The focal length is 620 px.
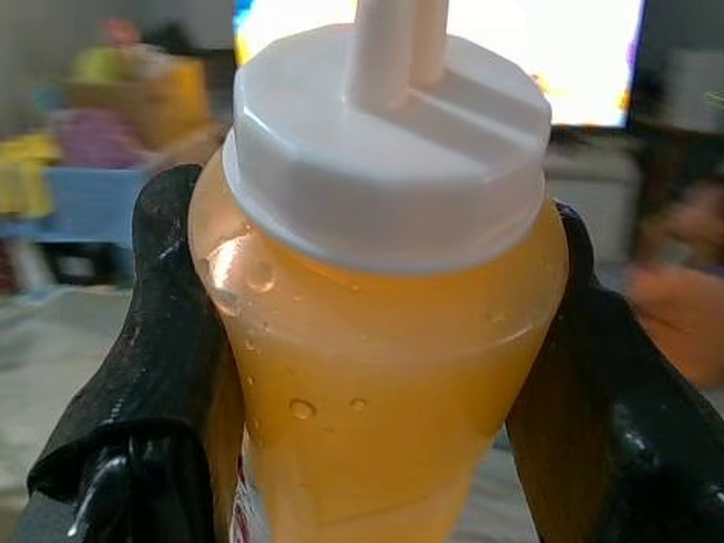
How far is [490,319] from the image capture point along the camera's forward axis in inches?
2.60

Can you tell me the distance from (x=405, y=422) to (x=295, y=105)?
0.037 m

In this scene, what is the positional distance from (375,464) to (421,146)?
41 millimetres

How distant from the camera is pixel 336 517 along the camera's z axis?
90mm

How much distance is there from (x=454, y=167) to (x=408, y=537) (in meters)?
0.064

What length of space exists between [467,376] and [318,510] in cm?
3.5

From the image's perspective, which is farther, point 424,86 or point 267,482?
point 267,482

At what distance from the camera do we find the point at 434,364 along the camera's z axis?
6.5cm

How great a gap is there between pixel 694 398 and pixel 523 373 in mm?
17

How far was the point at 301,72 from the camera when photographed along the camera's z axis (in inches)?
2.56

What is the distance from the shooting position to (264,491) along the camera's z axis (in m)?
0.092

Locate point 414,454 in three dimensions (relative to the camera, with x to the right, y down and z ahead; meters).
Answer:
(0.006, 0.022, 0.078)

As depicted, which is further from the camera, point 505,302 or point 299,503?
point 299,503

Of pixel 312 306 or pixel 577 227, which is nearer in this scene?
pixel 312 306

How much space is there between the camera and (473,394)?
7.1cm

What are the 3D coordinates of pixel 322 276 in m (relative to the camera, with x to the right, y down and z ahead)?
(-0.004, 0.001, 0.062)

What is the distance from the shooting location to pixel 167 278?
68mm

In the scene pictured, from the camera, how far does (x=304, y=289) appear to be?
62mm

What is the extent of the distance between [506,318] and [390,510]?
0.123 feet

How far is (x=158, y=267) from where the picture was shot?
7.0 centimetres

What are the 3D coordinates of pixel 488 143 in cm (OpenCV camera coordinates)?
(1.2, -1.2, 5.9)
